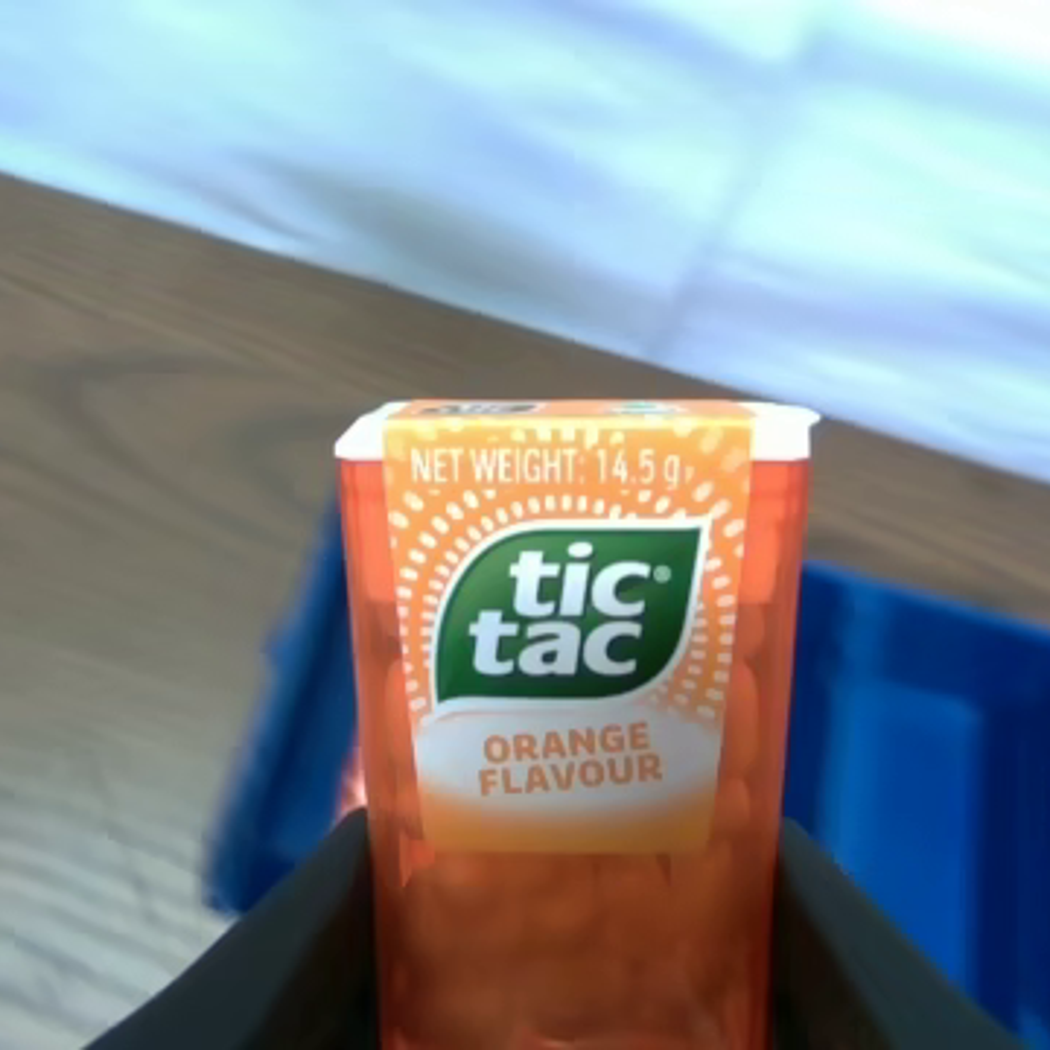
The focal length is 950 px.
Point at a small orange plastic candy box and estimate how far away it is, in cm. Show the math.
Location: (570, 529)
Endpoints: (360, 726), (786, 726)
Apparent size = 786 - 360 = 426 px
Physical size ≈ 3.6 cm
Distance = focal length · physical size / apparent size = 950 · 3.6 / 426 = 8.0 cm
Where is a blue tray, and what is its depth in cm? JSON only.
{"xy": [946, 718], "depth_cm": 39.6}
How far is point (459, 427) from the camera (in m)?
0.074
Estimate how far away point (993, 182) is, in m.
0.332
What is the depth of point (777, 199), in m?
0.359
